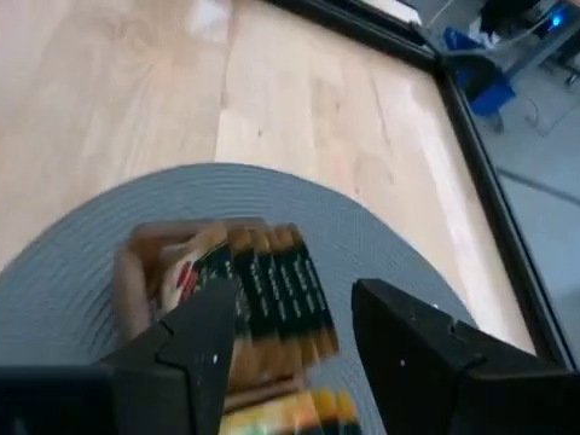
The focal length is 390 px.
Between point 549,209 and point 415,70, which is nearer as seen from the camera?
point 415,70

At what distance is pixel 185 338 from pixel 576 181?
10.130 ft

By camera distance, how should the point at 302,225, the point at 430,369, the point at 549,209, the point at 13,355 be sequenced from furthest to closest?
1. the point at 549,209
2. the point at 302,225
3. the point at 13,355
4. the point at 430,369

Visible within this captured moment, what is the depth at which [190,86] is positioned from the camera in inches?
13.06

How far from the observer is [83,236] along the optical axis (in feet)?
0.737

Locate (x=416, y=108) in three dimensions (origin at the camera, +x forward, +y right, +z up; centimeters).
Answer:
(48.8, 15.0, 13.1)

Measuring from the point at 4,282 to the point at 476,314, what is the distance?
1.121 ft

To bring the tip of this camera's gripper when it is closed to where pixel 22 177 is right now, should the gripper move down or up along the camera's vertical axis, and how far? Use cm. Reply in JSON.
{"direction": "up", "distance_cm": 4.3}

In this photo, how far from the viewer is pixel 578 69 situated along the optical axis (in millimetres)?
3561

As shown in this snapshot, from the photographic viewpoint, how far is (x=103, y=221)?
0.235 meters

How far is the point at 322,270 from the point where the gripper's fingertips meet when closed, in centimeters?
18.5

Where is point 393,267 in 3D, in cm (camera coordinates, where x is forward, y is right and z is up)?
(32.7, 8.2, -4.0)

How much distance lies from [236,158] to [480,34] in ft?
9.437

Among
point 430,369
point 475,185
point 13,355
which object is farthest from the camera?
point 475,185

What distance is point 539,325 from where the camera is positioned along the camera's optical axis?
36.3 cm

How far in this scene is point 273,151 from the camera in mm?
336

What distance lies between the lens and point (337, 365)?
0.257 m

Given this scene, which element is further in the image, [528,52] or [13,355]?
[528,52]

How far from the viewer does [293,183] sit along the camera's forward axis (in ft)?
1.072

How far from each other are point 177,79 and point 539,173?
2.594 m

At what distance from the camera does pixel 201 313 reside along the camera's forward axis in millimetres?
78

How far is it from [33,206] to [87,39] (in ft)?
0.538

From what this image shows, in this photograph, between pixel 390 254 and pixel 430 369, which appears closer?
pixel 430 369

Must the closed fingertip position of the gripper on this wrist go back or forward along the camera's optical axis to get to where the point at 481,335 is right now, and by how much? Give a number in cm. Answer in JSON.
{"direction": "back", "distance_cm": 3.6}

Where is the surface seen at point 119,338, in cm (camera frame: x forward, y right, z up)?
(20.3, -9.1, -6.5)

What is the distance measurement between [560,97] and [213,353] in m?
3.936

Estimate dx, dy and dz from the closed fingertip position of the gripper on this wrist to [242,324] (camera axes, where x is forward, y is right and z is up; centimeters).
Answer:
(5.2, -2.1, -2.5)
